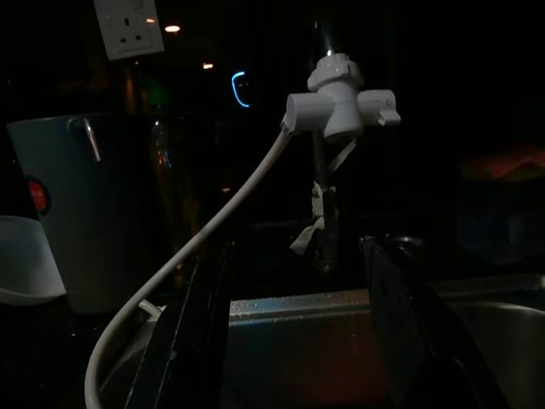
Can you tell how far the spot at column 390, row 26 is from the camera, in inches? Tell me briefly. I'd estimate 18.4 inches.
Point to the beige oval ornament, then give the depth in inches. The camera can't see the beige oval ornament from here.
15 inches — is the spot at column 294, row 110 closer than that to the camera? yes
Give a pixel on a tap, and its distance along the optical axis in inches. column 341, row 102, 10.2 inches
